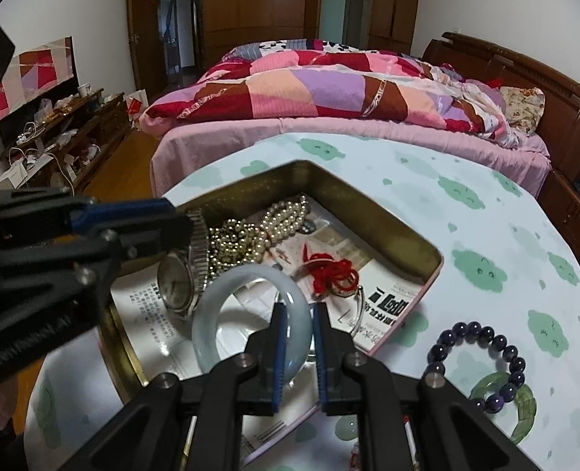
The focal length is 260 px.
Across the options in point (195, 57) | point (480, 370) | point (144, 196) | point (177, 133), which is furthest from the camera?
point (195, 57)

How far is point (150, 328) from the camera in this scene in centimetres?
14.1

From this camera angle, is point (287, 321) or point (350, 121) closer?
point (287, 321)

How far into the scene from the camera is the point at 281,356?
81 mm

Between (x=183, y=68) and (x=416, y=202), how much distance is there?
5173mm

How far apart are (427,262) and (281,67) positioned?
984 millimetres

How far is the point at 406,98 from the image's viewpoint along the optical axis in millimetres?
796

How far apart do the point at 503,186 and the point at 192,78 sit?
4.35 metres

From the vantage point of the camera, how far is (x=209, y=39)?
2.27 m

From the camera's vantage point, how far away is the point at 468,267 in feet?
0.63

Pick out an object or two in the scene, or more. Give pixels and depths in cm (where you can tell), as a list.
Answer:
- cloud-print tablecloth (450, 193): 26.2 cm
- green ring (522, 411)
- dark bead bracelet (476, 363)
- bed (346, 81): 75.4 cm
- red cord knot (329, 274)
- wooden wardrobe (259, 5)

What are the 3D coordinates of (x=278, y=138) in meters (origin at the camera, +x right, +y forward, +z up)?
(-0.015, 0.319, 0.127)

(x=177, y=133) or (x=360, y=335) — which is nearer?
(x=360, y=335)

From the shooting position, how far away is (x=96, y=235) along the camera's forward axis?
0.08 meters

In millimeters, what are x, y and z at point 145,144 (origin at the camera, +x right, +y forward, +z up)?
(-1124, 1684, 720)

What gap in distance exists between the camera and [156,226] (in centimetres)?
10.6

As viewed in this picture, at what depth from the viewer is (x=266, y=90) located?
2.376 ft

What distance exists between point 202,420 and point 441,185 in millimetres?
322
